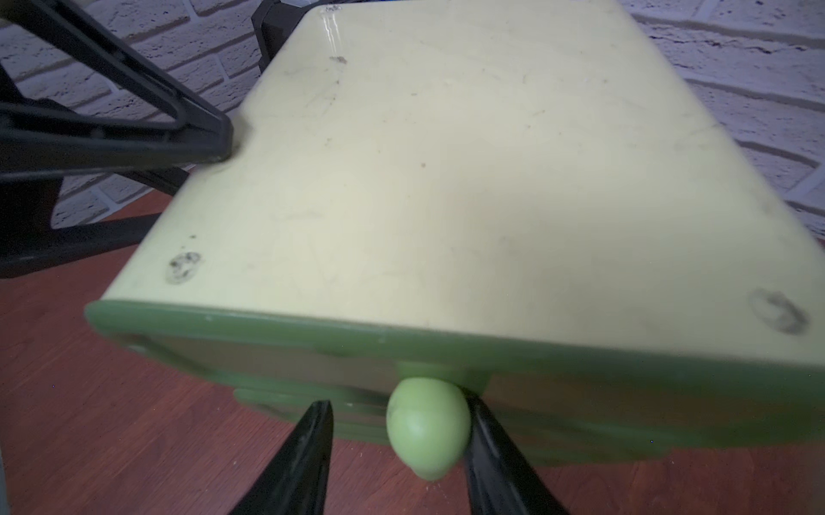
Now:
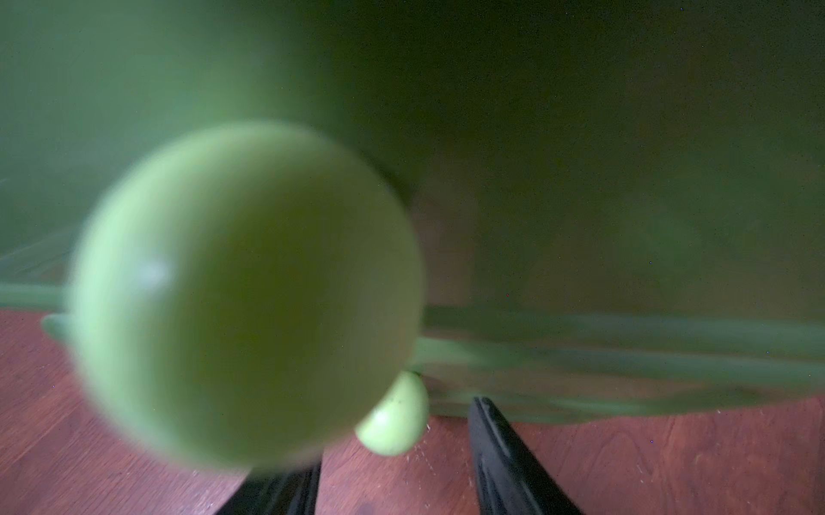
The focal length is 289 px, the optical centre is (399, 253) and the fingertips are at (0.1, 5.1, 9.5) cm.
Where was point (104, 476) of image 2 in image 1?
[187, 491]
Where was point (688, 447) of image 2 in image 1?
[647, 490]
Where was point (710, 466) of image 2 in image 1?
[664, 507]
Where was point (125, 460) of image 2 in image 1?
[203, 479]
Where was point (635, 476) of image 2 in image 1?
[605, 511]
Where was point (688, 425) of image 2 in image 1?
[648, 473]
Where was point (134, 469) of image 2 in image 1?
[211, 487]
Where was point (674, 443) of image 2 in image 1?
[637, 487]
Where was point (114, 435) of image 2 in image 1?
[194, 458]
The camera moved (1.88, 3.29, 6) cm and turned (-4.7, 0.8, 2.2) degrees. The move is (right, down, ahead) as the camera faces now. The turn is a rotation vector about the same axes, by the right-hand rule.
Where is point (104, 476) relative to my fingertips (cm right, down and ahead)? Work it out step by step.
Match in image 1: (187, 491)
Lens distortion: small
Without the rotation = (187, 491) rotated by (4.7, -0.8, -2.2) degrees = (203, 463)
Parallax in x = 203 - 104 = 99 px
Pixels from centre = 203 - 399 = -196 px
Depth = (focal length · move right - pixels from centre · move ahead) / parallax = (289 · 1.88 - (-196) · 6) / 99 = (543.32 - (-1176)) / 99 = 1719.32 / 99 = 17.4 cm
Right of the camera ≈ -17.8 cm
Down from the camera ≈ 12.6 cm
From the fingertips = (right, down, depth) - fingertips = (-17.8, 12.6, 17.4) - (0.1, 5.1, 9.5) = (-17.9, 7.5, 7.9) cm
Between the fingers? no
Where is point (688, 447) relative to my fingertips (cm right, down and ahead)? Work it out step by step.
Match in image 1: (647, 490)
Lens distortion: small
Without the rotation = (647, 490) rotated by (4.7, -0.8, -2.2) degrees = (634, 442)
Parallax in x = 634 - 688 = -54 px
Pixels from centre = 634 - 399 = 235 px
Depth = (focal length · move right - pixels from centre · move ahead) / parallax = (289 · 1.88 - 235 · 6) / (-54) = (543.32 - 1410) / (-54) = -866.68 / (-54) = 16.0 cm
Right of the camera ≈ 16.1 cm
Down from the camera ≈ 10.0 cm
From the fingertips = (right, down, depth) - fingertips = (16.1, 10.0, 16.0) - (0.1, 5.1, 9.5) = (16.0, 4.9, 6.5) cm
Between the fingers? no
